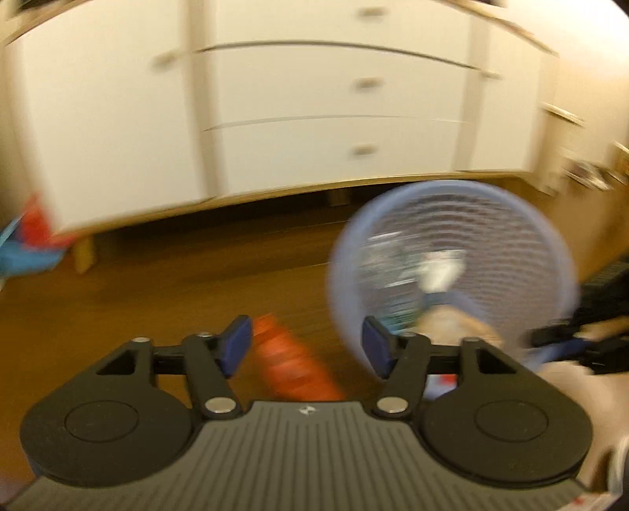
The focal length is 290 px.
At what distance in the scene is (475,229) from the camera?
32.2cm

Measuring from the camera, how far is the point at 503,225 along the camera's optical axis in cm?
30.2

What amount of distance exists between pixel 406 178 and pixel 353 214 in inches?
6.76

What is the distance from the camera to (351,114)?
544mm

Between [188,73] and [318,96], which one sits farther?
[318,96]

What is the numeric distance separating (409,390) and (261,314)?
428mm

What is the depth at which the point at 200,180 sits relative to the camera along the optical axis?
532 millimetres

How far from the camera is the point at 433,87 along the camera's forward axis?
54.8 cm

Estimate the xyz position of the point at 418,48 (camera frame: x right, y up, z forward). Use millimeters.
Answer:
(238, 438, 484)

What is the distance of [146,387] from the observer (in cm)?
6.2

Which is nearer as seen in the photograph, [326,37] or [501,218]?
[501,218]

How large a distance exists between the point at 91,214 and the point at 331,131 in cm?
52.8

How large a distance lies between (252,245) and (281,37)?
43.6 centimetres

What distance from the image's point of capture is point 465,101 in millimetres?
589

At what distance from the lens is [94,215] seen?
1.608ft

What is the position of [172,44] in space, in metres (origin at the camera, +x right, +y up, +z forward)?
(-0.228, 0.352, 0.364)

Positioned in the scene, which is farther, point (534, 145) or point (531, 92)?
point (534, 145)
